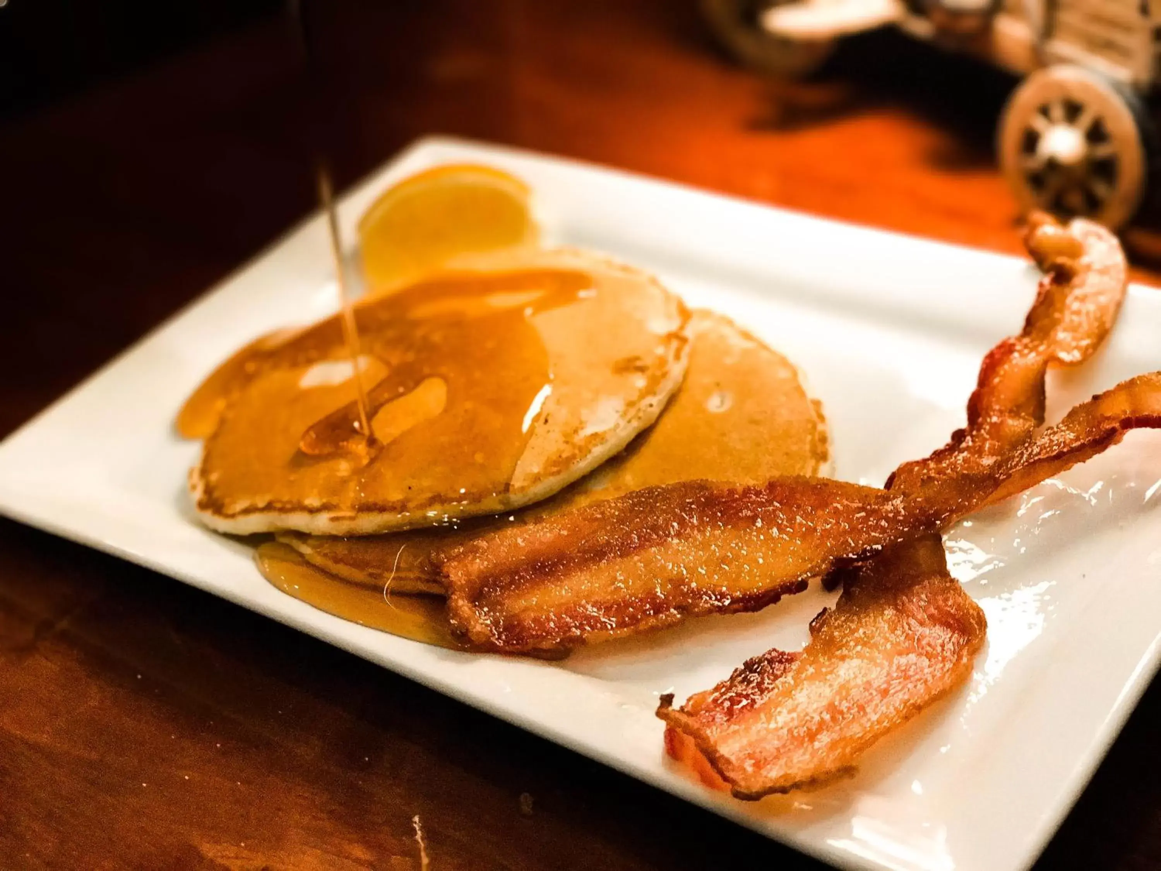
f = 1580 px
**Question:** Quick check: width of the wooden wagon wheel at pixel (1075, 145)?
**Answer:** 47 mm

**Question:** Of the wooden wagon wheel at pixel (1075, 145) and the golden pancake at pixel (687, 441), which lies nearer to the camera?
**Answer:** the golden pancake

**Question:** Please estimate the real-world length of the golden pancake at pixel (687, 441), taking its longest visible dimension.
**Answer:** 114 mm

